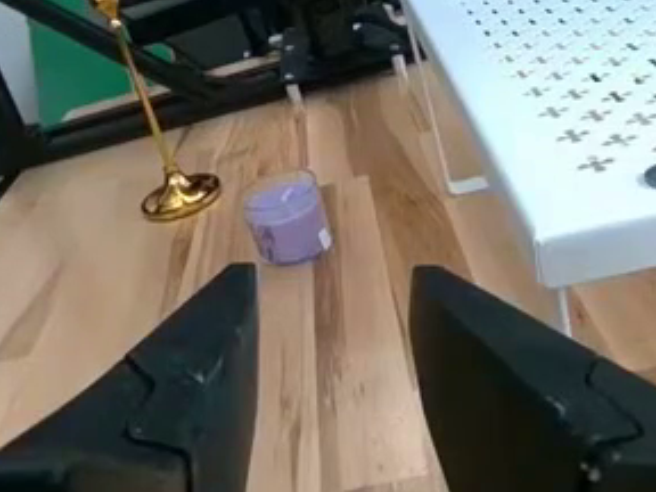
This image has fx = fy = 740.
To blur out the part of the gold candle holder near [183, 197] for privacy, which half of the image can stay sharp, left or right? Answer: Right
Which side edge of the frame is the gold candle holder near [183, 197] closest to: left or right? Answer: Left
